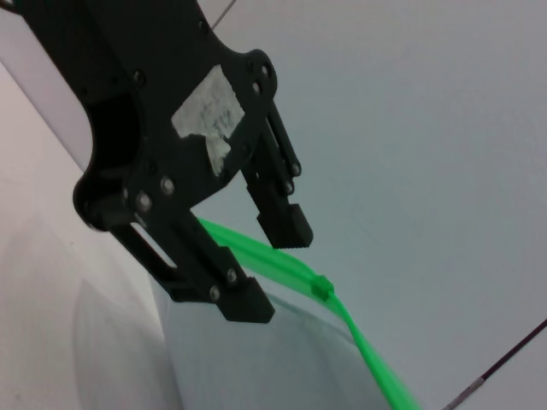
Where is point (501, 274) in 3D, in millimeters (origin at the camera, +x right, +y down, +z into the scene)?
(170, 52, 399)

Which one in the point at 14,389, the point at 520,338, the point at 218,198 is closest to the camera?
the point at 14,389

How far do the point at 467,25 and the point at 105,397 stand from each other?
1.289ft

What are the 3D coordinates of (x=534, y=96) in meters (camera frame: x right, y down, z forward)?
(0.196, -0.084, 0.402)

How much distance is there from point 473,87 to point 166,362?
0.334 metres

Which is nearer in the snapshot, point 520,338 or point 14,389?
point 14,389

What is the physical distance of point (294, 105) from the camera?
483 millimetres

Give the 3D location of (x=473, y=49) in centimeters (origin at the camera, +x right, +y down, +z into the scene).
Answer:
(15.7, -12.8, 42.4)

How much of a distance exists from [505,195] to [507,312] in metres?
0.089

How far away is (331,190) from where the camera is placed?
1.518 feet

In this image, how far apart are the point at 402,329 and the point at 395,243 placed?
0.233 feet

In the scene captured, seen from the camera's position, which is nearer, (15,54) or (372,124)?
(372,124)

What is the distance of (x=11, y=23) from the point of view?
24.93 inches

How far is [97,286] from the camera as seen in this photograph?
1.417 ft

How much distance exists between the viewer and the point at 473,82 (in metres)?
0.422

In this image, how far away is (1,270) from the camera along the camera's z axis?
365 mm

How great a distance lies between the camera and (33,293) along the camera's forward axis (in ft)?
1.218

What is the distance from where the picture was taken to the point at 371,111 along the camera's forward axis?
1.488 ft

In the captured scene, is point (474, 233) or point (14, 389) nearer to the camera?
point (14, 389)

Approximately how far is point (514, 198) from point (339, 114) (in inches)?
6.34

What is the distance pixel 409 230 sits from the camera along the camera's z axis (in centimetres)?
43.2

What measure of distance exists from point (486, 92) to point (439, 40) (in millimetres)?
60

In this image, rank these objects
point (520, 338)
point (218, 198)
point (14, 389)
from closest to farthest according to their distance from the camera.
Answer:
point (14, 389) → point (520, 338) → point (218, 198)
